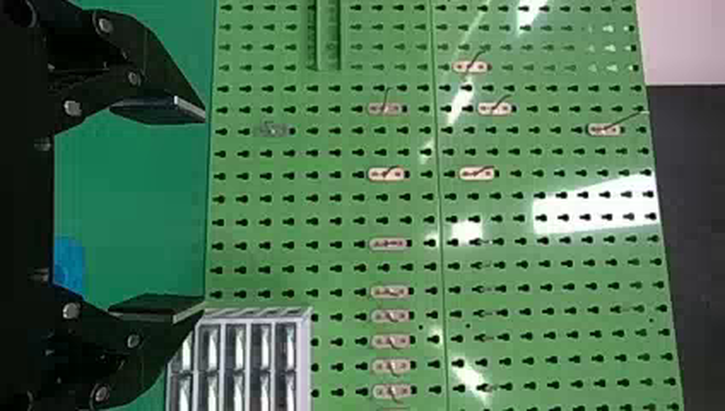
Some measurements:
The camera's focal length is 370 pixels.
### Please give distance of the surface at (x=508, y=254) from the surface at (x=477, y=29). Tell me briefly.
The Euclidean distance from the surface at (x=508, y=254) to the surface at (x=477, y=29) measures 51.9 cm.

### Determine whether the surface at (x=204, y=165) is positioned at a distance of less than 100 cm from the camera.
yes

### Depth reading at the surface at (x=541, y=74)? Tell me briefly.
From where the picture was taken, the surface at (x=541, y=74) is about 84.3 cm away.

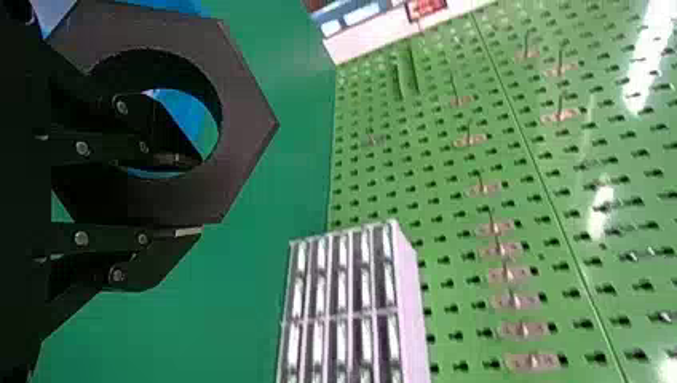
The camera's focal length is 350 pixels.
### Please give distance of the surface at (x=551, y=318) from the surface at (x=308, y=331). Tell me briefly.
The Euclidean distance from the surface at (x=551, y=318) to the surface at (x=308, y=331) measures 40.3 cm.

### Determine whether the surface at (x=486, y=351) is positioned at a distance of less than 31 cm from the camera.
no

### Depth reading at the surface at (x=484, y=146)? Tell me briefly.
From where the picture was taken, the surface at (x=484, y=146) is about 81.4 cm away.

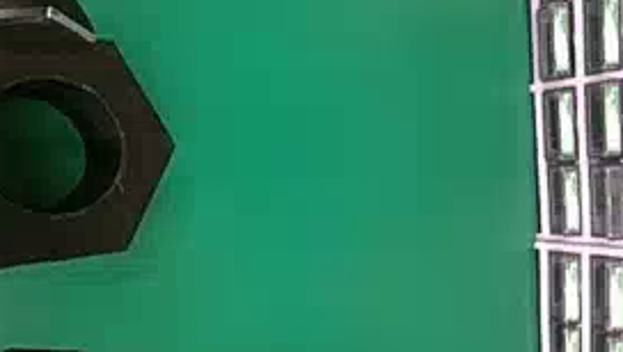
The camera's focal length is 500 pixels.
### Please give distance of the surface at (x=388, y=42) from the surface at (x=445, y=147). Tell me briefly.
The Euclidean distance from the surface at (x=388, y=42) to the surface at (x=445, y=147) measures 10.6 cm.

### Determine whether the surface at (x=24, y=234) is positioned at a distance of less than 8 cm from the camera.
no

### Depth reading at the surface at (x=204, y=156)? Tell me briefly.
From where the picture was taken, the surface at (x=204, y=156) is about 27.6 cm away.

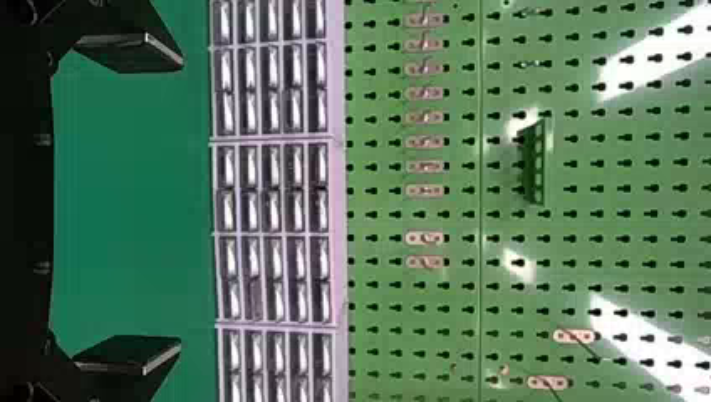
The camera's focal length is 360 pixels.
### Please give distance of the surface at (x=252, y=57) from the surface at (x=614, y=29). Tell me briefly.
The Euclidean distance from the surface at (x=252, y=57) to the surface at (x=614, y=29) measures 68.5 cm.

### Determine whether the surface at (x=565, y=376) is positioned at a distance of less than 140 cm from the camera.
yes

### Depth reading at the surface at (x=374, y=188)? Tell me briefly.
From where the picture was taken, the surface at (x=374, y=188) is about 78.9 cm away.

